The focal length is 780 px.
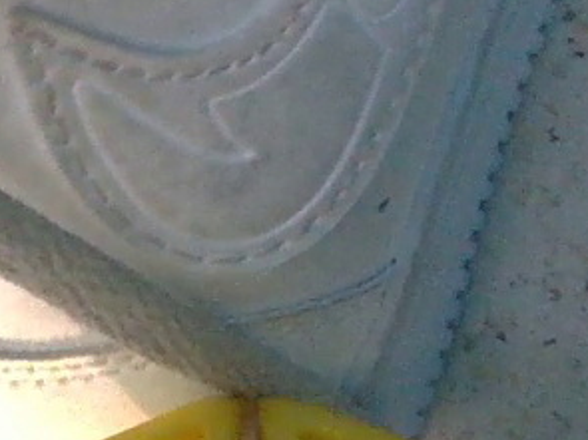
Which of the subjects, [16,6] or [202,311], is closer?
[16,6]

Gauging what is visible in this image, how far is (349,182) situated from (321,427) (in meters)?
0.026

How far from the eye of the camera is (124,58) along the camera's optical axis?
6.9cm

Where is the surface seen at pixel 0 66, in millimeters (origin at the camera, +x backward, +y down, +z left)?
(-66, -14, 26)

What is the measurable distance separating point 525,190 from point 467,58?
0.040m

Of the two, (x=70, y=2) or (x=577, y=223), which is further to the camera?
(x=577, y=223)

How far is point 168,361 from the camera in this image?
3.41 inches

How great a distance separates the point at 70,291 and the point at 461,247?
0.063 meters

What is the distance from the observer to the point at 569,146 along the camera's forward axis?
0.404 feet

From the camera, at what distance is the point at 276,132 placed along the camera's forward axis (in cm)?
7.7

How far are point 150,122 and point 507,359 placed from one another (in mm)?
77

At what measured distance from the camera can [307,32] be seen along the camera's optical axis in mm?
72

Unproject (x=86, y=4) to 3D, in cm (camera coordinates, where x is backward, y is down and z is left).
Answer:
(-6.5, -1.9, 1.8)

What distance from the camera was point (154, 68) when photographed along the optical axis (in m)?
0.070

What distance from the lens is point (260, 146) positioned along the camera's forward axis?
77 millimetres

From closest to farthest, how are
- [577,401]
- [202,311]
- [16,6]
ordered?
[16,6] → [202,311] → [577,401]

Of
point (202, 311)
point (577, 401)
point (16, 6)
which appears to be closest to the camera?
point (16, 6)

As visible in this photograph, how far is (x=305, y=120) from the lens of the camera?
0.077m

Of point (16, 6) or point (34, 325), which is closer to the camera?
point (16, 6)

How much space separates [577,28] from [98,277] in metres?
0.085

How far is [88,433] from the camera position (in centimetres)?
9.3

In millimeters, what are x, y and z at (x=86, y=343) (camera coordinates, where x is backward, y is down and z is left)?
(-87, 14, 23)

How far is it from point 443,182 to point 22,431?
6.0 cm
